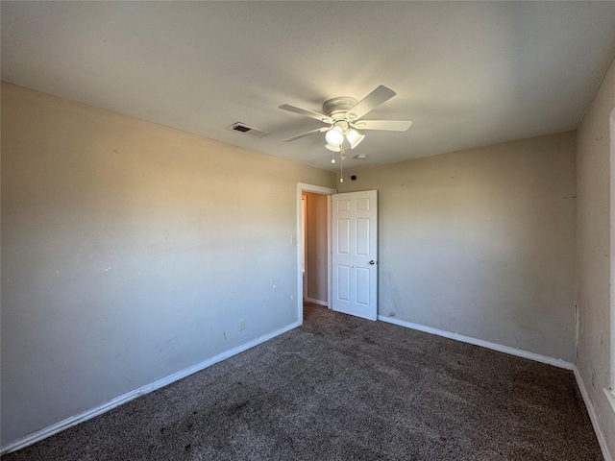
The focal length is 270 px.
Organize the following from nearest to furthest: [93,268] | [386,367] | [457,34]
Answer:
[457,34], [93,268], [386,367]

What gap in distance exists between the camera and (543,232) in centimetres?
281

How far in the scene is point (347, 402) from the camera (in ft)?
7.25

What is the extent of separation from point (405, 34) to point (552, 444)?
271 centimetres

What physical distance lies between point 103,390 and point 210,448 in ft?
3.59

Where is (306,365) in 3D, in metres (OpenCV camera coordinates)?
(-0.02, 1.43, 2.81)

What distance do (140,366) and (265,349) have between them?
1310 mm

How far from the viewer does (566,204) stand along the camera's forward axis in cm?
268

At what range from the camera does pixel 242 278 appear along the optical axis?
319 cm

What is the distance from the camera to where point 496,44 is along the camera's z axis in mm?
1406

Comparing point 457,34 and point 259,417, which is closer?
point 457,34

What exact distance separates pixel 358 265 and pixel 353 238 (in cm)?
44

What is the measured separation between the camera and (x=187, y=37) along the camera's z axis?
136cm

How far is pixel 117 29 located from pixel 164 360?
2576 millimetres

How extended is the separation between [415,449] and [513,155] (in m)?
3.06

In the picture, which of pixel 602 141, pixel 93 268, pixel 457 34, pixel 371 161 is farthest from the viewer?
pixel 371 161

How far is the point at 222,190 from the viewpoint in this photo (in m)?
2.97

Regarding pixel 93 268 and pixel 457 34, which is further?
pixel 93 268

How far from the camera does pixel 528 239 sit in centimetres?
290

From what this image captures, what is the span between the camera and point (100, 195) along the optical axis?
2133 millimetres

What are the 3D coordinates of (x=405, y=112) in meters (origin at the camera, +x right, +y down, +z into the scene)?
(0.82, -0.99, 2.22)

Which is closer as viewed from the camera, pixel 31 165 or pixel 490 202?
pixel 31 165

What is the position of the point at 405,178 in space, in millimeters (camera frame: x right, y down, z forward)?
(1431, -761, 3852)
